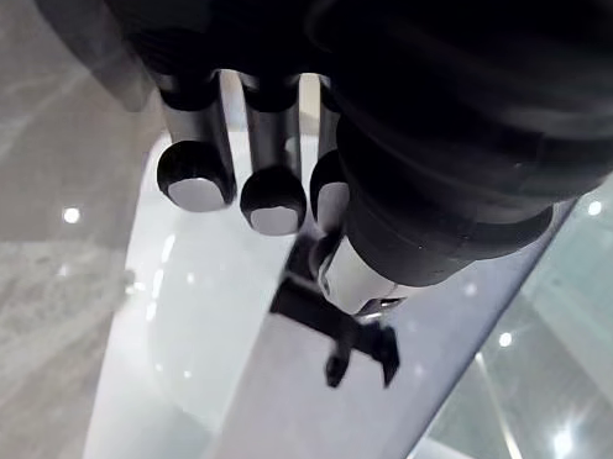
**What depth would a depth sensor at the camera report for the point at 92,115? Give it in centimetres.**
It's about 8.4 centimetres away.

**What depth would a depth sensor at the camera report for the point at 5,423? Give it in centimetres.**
It's about 8.6 centimetres away.

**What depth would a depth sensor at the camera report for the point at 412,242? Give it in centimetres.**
It's about 7.6 centimetres away.

